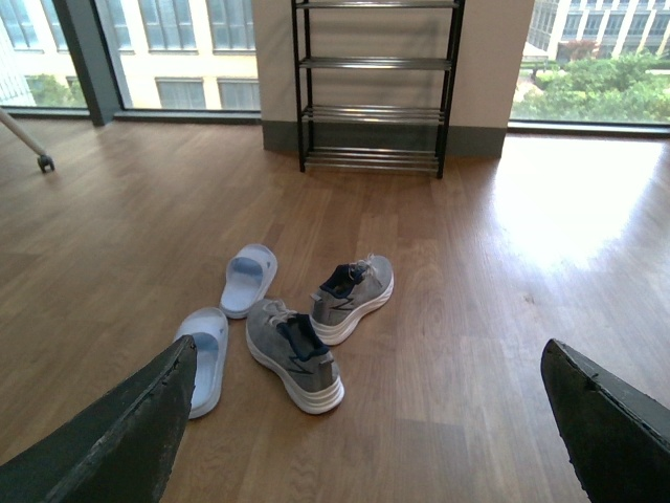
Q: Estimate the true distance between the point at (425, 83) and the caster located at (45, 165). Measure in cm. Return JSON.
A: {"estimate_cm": 145.9}
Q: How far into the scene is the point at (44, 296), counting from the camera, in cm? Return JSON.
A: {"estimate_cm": 90.9}
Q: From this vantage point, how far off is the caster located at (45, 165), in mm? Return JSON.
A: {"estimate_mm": 1564}
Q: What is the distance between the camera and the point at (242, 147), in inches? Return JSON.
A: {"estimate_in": 70.2}
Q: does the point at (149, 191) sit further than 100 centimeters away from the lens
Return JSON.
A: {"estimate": true}
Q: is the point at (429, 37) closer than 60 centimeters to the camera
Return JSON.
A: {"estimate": false}
